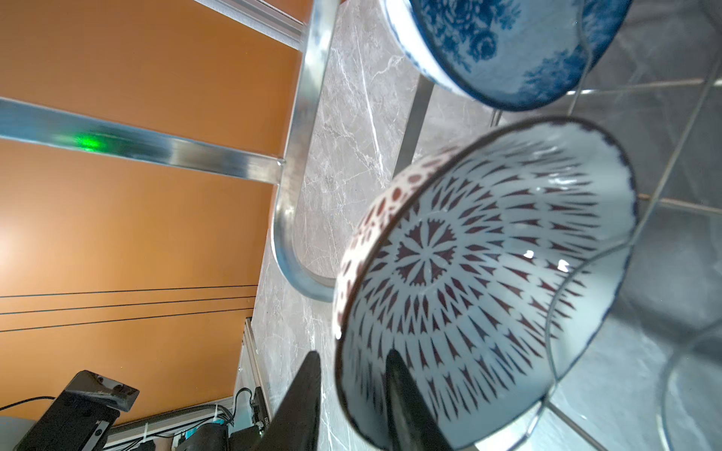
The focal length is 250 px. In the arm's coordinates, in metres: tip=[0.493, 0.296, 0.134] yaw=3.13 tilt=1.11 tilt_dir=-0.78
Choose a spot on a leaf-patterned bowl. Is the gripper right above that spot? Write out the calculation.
Leaf-patterned bowl: at (480, 227)
Where the gripper would land: (378, 359)
Offset right in the image ≈ 0.021 m
Offset up in the image ≈ 0.051 m
Image right, in the arm's axes = (cos(yaw), sin(yaw)) = (cos(3.13), sin(3.13)) = (-1.000, 0.012)
Image up, in the arm's axes = (-sin(yaw), cos(yaw)) = (-0.012, -1.000)
Move = offset right × image right + offset up × image up = 0.021 × (-1.000, 0.012) + 0.051 × (-0.012, -1.000) = (-0.022, -0.051) m
New position = tip + move = (0.493, 0.296) + (-0.022, -0.051) = (0.471, 0.245) m
Length of the move = √((-0.022)² + (-0.051)²) = 0.056 m
Lined up (within 0.02 m)? 0.056 ≥ 0.02, so no
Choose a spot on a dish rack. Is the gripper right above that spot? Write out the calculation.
Dish rack: at (134, 143)
Where the gripper would land: (378, 359)
Offset right in the image ≈ -0.036 m
Offset up in the image ≈ 0.076 m
Image right, in the arm's axes = (cos(yaw), sin(yaw)) = (cos(3.13), sin(3.13)) = (-1.000, 0.012)
Image up, in the arm's axes = (-sin(yaw), cos(yaw)) = (-0.012, -1.000)
Move = offset right × image right + offset up × image up = -0.036 × (-1.000, 0.012) + 0.076 × (-0.012, -1.000) = (0.035, -0.076) m
New position = tip + move = (0.493, 0.296) + (0.035, -0.076) = (0.528, 0.220) m
Length of the move = √(0.035² + (-0.076)²) = 0.084 m
Lined up (within 0.02 m)? 0.084 ≥ 0.02, so no
